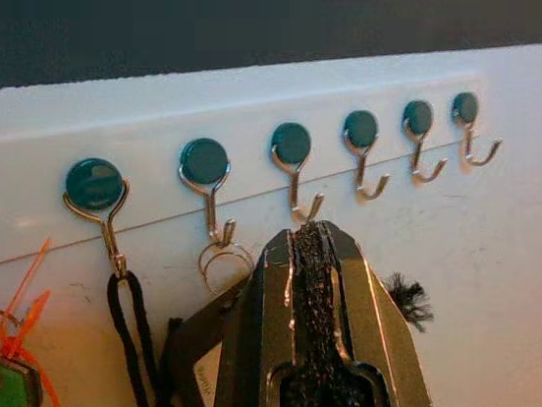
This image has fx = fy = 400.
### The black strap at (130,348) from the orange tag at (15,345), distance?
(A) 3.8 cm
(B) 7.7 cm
(A)

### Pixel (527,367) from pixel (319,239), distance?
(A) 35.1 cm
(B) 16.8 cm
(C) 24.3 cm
(A)

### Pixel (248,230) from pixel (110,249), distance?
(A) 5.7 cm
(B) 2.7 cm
(A)

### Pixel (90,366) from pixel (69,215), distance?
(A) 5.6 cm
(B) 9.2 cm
(A)

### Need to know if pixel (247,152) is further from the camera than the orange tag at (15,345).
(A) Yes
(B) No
(A)

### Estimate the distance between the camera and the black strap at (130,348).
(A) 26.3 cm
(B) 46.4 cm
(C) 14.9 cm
(C)

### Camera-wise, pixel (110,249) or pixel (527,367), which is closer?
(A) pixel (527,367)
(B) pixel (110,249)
(B)

